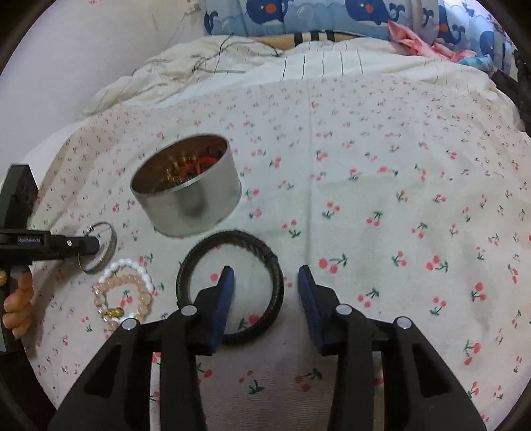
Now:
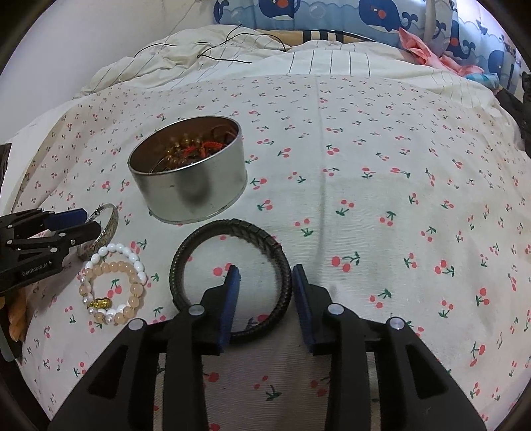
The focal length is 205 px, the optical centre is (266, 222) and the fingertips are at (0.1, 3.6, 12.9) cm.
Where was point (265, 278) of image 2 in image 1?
[258, 282]
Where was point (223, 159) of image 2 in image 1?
[215, 174]
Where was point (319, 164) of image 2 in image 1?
[308, 171]
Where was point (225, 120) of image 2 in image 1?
[216, 138]
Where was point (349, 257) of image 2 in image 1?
[336, 259]
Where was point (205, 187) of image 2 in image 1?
[202, 202]
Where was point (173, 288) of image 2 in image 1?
[178, 295]
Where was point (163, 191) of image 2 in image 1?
[164, 209]
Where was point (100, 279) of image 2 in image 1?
[112, 291]
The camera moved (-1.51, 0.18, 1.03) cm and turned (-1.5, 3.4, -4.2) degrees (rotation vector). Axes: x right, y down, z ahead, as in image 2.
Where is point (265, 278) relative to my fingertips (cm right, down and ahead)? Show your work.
In image 1: (258, 282)
Lens distortion: small
Corrected for the turn = (258, 282) rotated by (1.5, -3.4, 4.2) degrees = (242, 275)
Disparity in x = 242 - 265 = -23 px
Pixels from centre = 242 - 266 = -24 px
Depth = (focal length * move right - pixels from centre * move ahead) / disparity = (205 * (-1.51) - (-24) * 1.03) / (-23) = (-309.55 - (-24.72)) / (-23) = -284.83 / (-23) = 12.4 cm
Right of the camera = (x - centre x) * depth / focal length = (265 - 266) * 12.4 / 205 = -0.1 cm
Down from the camera = (y - centre y) * depth / focal length = (278 - 222) * 12.4 / 205 = 3.4 cm
Offset = (right, down, depth) - fingertips = (-0.1, 3.4, 12.4) - (0.1, 3.6, 12.9) = (-0.2, -0.2, -0.5) cm
If I closed now, would that point be between the fingertips? yes
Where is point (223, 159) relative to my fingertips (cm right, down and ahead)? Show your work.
In image 1: (215, 174)
Lens distortion: small
Corrected for the turn = (215, 174) rotated by (1.5, -3.4, 4.2) degrees = (205, 163)
Disparity in x = 205 - 223 = -18 px
Pixels from centre = 205 - 266 = -61 px
Depth = (focal length * move right - pixels from centre * move ahead) / disparity = (205 * (-1.51) - (-61) * 1.03) / (-18) = (-309.55 - (-62.83)) / (-18) = -246.72 / (-18) = 13.7 cm
Right of the camera ≈ -3.0 cm
Down from the camera ≈ -4.5 cm
Offset = (right, down, depth) - fingertips = (-3.0, -4.5, 13.7) - (0.1, 3.6, 12.9) = (-3.1, -8.1, 0.8) cm
If I closed now, would that point be between the fingertips? no
